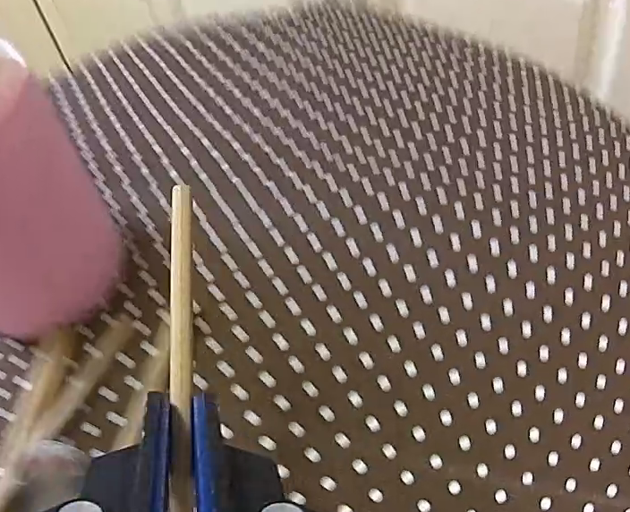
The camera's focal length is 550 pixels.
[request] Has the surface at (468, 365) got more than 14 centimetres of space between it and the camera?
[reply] Yes.
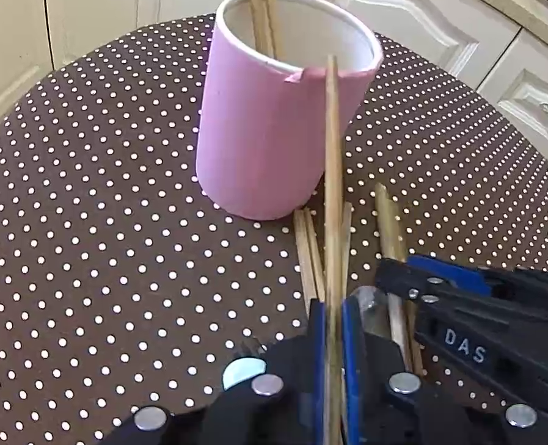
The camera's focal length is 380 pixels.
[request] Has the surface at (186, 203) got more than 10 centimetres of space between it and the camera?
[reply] Yes.
